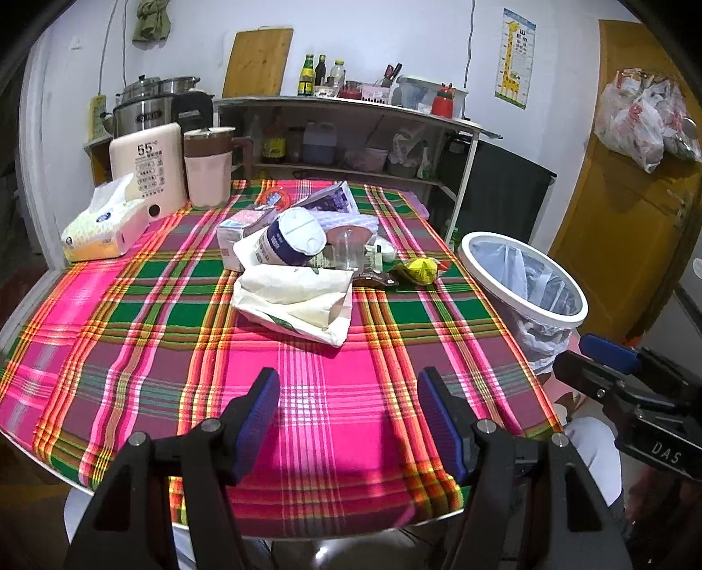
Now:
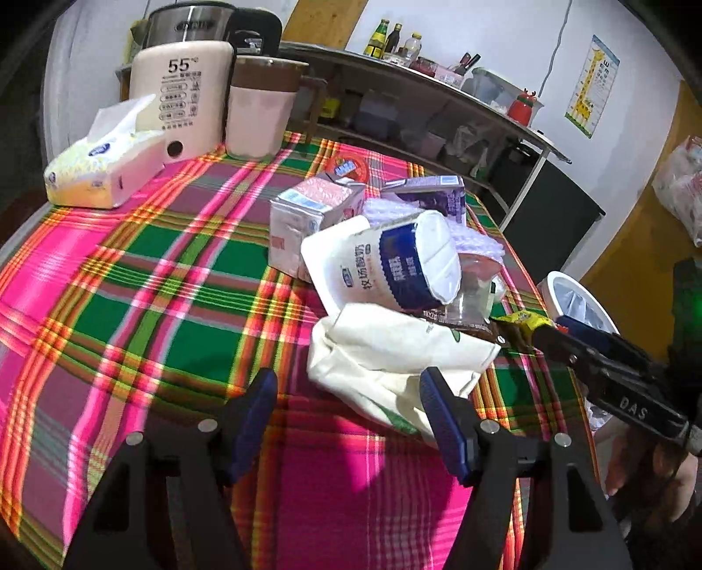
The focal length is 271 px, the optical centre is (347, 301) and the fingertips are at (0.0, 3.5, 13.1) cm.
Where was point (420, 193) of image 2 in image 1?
[315, 201]
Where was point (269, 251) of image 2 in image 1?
[222, 260]
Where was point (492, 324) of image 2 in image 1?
[385, 274]
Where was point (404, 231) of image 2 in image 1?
[275, 221]
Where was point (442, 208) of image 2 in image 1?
[331, 206]
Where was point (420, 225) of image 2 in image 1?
[283, 217]
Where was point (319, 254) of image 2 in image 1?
[245, 251]
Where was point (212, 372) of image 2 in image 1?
[192, 323]
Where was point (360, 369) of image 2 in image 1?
[266, 303]
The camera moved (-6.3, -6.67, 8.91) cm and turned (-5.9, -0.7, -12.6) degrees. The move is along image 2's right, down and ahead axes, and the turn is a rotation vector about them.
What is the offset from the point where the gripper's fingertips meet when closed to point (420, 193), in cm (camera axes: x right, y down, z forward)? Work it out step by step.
Match in image 1: (315, 201)
Lens distortion: too large to triangulate
Depth ~ 20.1 cm
Right of the camera ~ 5.9 cm
Down from the camera ~ -8.8 cm
From the fingertips = (right, down, depth) - fingertips = (5.9, -8.8, 20.1) - (0.0, 3.5, 13.1) = (5.9, -12.3, 7.0) cm
Would the fingertips close on that exact spot? no
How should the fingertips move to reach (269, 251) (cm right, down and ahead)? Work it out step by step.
Match in image 1: (222, 260)
Lens distortion: too large to triangulate
Depth ~ 17.0 cm
Right of the camera ~ -5.1 cm
Down from the camera ~ -3.3 cm
From the fingertips = (right, down, depth) - fingertips = (-5.1, -3.3, 17.0) - (0.0, 3.5, 13.1) = (-5.1, -6.8, 3.9) cm
Would the fingertips close on that exact spot? no
